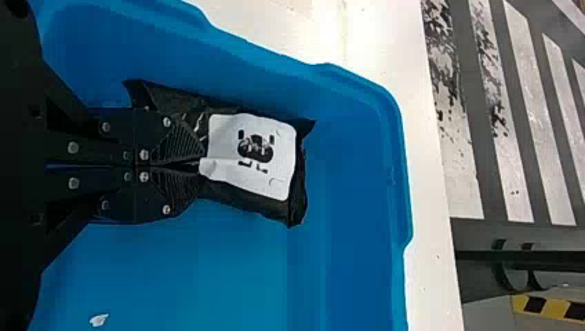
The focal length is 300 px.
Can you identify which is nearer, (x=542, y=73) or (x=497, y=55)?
(x=497, y=55)

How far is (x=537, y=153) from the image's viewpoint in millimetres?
2434

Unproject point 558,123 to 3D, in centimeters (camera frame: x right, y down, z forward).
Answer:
(251.3, -39.4, 285.4)

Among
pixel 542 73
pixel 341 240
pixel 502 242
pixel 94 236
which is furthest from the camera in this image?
pixel 542 73

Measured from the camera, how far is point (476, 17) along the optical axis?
2.406 metres

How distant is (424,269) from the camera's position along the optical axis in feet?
1.026

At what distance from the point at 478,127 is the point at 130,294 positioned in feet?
7.456

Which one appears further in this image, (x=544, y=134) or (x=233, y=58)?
(x=544, y=134)

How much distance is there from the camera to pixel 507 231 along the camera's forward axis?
1.900 m

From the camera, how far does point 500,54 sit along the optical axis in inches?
97.87

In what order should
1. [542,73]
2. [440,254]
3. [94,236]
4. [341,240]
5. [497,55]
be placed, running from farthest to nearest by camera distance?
[542,73] > [497,55] > [440,254] > [341,240] > [94,236]

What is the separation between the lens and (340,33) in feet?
1.071

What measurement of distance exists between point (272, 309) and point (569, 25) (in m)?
5.380

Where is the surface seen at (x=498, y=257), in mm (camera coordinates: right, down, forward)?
(862, 397, 1266)

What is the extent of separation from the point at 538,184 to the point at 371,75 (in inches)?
106.28

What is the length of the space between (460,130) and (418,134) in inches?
69.12

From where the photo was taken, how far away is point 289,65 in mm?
196

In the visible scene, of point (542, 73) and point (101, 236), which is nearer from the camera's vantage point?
point (101, 236)

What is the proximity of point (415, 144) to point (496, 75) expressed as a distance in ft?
8.368

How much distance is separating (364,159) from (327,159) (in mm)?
38

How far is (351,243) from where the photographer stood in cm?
23.8

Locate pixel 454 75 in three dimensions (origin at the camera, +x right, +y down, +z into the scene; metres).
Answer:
(1.056, -0.597, 1.989)

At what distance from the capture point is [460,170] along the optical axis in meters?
1.769
